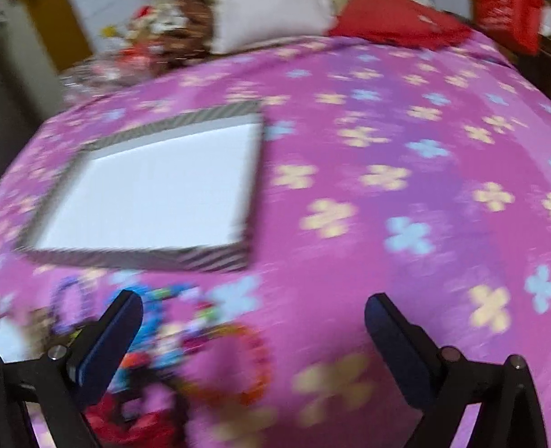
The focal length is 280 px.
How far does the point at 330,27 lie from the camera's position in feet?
2.248

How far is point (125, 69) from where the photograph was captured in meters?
0.774

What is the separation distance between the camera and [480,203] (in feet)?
0.675

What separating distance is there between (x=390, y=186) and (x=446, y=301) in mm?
120

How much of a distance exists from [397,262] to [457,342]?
0.254 feet

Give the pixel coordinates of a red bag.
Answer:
(511, 16)

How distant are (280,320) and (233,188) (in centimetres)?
14.9

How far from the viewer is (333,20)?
0.701 metres

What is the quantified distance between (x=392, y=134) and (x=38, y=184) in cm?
67.3

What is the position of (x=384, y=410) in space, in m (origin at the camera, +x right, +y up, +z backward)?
(0.068, -0.112, -0.130)

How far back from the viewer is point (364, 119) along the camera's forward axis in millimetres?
319

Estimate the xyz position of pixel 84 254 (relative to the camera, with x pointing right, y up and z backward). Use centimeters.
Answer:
(-18.1, -3.1, -21.8)

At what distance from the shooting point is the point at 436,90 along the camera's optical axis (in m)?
0.343

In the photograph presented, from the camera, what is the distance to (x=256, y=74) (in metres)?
0.471

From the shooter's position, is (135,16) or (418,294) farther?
(135,16)

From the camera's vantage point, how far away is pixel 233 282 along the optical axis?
21.1cm

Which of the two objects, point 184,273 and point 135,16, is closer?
point 184,273

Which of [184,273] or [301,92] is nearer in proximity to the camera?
[184,273]
